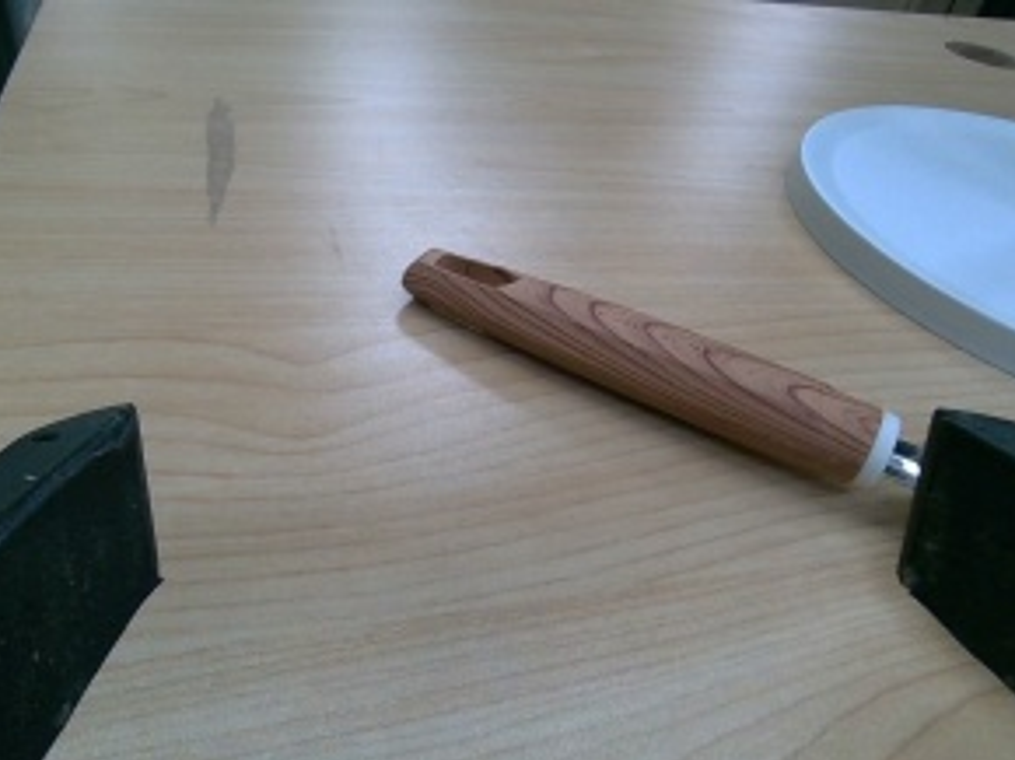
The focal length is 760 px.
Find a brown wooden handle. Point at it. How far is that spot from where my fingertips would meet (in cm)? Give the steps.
Where the fingertips would meet: at (515, 433), depth ≈ 11.2 cm
Brown wooden handle: at (750, 401), depth ≈ 16.7 cm
Forward = object depth - fingertip depth = 16.7 - 11.2 = 5.5 cm
Right of the fingertips ≈ 5.7 cm
Down from the fingertips ≈ -0.6 cm
Distance = √(forward² + right² + down²) = √(5.5² + 5.7² + (-0.6)²) = 7.9 cm
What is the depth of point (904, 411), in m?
0.199
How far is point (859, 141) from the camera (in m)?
0.307
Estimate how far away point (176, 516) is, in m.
0.146
